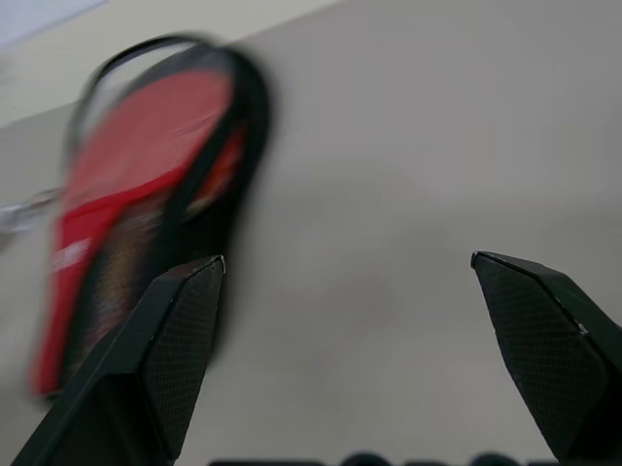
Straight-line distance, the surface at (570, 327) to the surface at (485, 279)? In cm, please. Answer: ~3.5 cm
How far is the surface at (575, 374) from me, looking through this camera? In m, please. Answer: About 0.065 m from the camera.
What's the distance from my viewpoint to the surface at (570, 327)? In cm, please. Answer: Roughly 6.7 cm.
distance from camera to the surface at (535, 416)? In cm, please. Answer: Somewhere near 7.8 cm.
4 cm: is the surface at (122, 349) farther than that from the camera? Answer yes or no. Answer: yes
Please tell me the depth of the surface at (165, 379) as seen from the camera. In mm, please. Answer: Roughly 67 mm.
